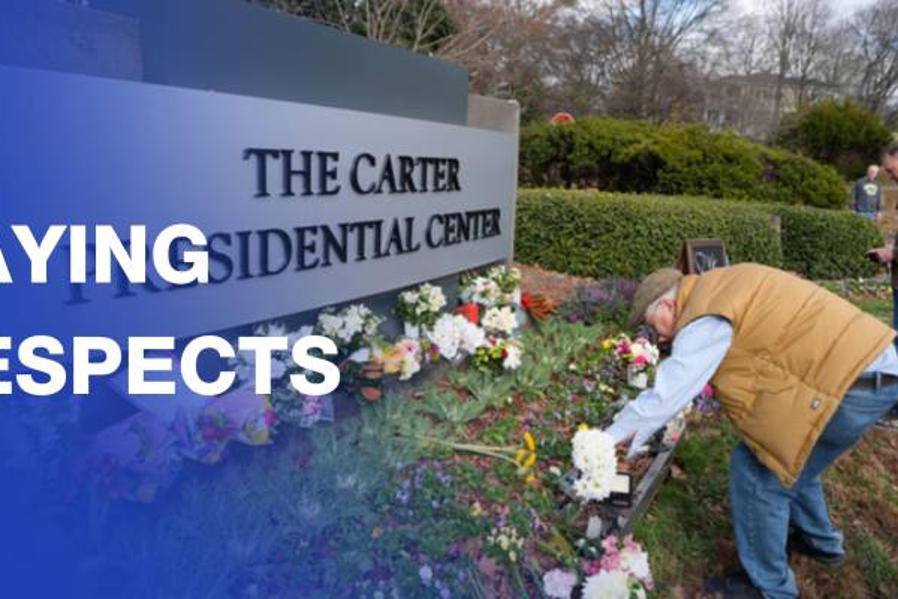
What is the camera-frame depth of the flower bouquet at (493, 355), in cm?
414.1
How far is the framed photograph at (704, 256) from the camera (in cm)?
527.7
